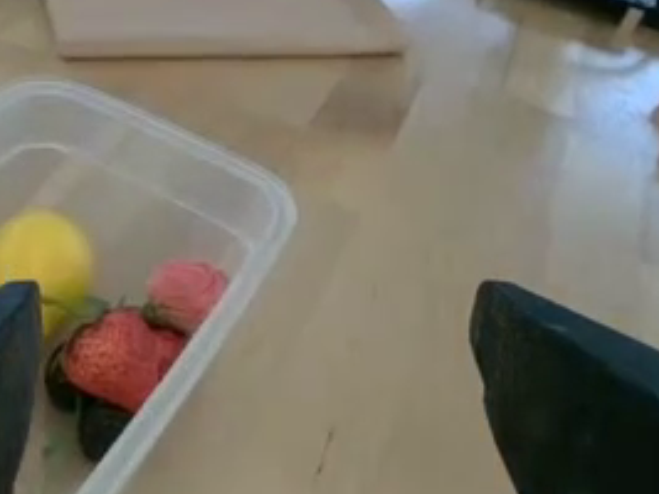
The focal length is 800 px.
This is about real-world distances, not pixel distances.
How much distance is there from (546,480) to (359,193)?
342mm

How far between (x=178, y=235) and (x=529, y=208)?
9.09 inches

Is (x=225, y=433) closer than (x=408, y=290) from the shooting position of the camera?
Yes

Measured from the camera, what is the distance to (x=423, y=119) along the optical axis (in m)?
0.50

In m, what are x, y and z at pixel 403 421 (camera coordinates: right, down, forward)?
(0.027, 0.068, 0.334)

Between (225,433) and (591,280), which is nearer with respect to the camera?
(225,433)

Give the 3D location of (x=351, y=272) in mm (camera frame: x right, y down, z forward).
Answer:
(9, 12, 386)

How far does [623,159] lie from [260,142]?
23.1 cm

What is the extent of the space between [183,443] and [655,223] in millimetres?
312

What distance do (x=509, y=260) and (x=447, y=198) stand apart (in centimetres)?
4.7

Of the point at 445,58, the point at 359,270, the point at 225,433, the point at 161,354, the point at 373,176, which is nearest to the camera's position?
the point at 161,354

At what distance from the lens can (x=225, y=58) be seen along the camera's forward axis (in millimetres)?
486

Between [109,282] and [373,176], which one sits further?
[373,176]

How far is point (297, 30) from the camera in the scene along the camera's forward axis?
1.679 ft

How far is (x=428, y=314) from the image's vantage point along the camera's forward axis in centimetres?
38.2

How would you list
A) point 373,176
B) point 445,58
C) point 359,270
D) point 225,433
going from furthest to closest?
point 445,58 → point 373,176 → point 359,270 → point 225,433

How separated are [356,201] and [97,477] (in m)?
0.26

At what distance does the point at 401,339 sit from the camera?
366 mm

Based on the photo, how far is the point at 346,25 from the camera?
0.53m

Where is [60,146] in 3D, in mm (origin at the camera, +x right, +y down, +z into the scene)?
(-103, -38, 294)

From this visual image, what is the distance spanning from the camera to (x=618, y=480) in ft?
0.26

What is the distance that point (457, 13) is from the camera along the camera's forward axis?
61.5cm

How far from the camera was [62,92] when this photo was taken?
0.28m
